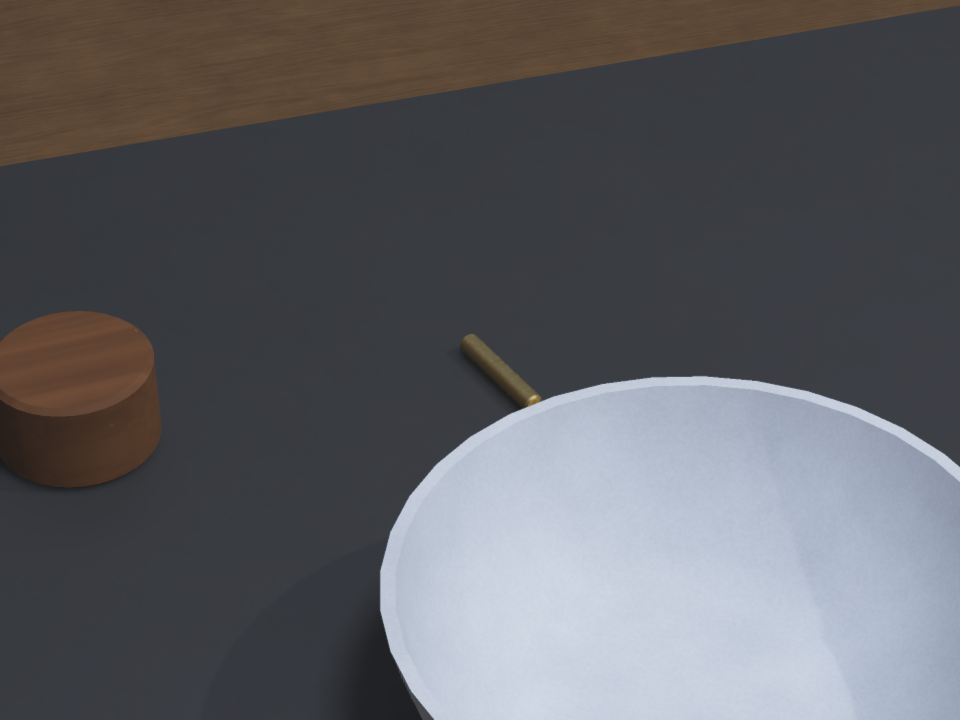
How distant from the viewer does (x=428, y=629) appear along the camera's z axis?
0.498 metres

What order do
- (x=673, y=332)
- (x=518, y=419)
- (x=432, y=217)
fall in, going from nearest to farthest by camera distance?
(x=518, y=419), (x=673, y=332), (x=432, y=217)

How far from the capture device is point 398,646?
47.0cm

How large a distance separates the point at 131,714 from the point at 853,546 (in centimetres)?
15.8

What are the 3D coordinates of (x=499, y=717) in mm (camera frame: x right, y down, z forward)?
(4, 73, 499)

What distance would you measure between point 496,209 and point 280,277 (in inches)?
2.52

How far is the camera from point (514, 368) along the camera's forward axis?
603mm

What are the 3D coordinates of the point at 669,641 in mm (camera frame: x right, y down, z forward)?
(41, 60, 524)

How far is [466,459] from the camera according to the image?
0.515m

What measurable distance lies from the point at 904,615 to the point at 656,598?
0.054 meters

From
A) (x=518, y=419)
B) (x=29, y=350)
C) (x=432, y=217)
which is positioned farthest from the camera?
(x=432, y=217)

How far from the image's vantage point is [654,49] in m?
2.209

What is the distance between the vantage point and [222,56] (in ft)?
7.223

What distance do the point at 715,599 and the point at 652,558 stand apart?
1.6cm

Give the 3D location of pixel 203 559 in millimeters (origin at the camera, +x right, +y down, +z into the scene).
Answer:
(-62, 45, 550)

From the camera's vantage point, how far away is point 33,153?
6.821 ft

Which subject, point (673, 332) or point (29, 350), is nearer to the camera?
point (29, 350)

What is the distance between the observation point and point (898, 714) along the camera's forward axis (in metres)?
0.501

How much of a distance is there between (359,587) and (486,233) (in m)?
0.138

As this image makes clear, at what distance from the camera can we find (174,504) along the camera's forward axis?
1.852 feet

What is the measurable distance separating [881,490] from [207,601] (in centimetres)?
14.9
